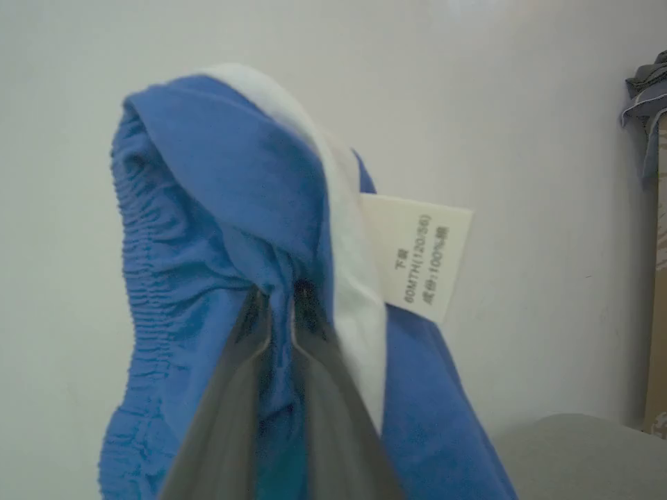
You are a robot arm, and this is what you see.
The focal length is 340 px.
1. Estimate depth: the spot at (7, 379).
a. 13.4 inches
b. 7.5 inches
a
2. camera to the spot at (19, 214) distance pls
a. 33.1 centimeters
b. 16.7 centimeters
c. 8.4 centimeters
a
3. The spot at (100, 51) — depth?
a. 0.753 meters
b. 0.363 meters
b
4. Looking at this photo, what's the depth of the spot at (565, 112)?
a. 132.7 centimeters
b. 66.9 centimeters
b
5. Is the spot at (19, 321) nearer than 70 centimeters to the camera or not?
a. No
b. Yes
b
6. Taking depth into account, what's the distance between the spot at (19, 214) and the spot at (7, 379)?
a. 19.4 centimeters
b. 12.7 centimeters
a
